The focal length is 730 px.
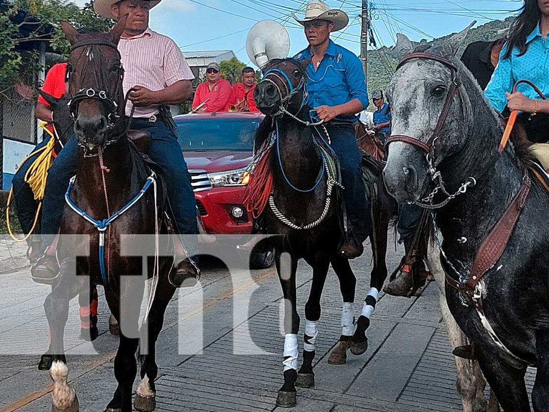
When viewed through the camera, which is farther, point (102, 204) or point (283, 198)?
point (283, 198)

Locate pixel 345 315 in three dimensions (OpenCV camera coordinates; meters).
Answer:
(0.67, 1.03, 6.87)

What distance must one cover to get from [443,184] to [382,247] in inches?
170

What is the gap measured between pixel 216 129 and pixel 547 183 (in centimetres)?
858

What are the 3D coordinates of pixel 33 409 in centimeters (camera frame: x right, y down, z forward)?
(-173, 146, 528)

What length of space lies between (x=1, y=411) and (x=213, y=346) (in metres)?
2.24

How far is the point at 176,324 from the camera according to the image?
25.9 ft

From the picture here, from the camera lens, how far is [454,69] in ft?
11.5

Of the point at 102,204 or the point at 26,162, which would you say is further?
the point at 26,162

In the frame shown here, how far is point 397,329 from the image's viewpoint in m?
7.94

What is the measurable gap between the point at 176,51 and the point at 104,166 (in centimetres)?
143

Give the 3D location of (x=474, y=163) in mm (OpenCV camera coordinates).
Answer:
(989, -208, 3587)

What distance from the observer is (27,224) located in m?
6.49

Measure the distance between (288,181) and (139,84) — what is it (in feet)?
4.66

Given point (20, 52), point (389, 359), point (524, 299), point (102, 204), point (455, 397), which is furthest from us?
point (20, 52)

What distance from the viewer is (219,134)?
11.9m

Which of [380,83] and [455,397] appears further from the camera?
[455,397]

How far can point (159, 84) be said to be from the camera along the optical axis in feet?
18.6

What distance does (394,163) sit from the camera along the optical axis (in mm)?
3229

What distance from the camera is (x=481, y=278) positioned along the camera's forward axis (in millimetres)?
3578

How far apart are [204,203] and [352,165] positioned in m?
4.43

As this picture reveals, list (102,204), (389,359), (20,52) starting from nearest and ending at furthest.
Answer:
(102,204) → (389,359) → (20,52)

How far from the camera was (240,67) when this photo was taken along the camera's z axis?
163 feet
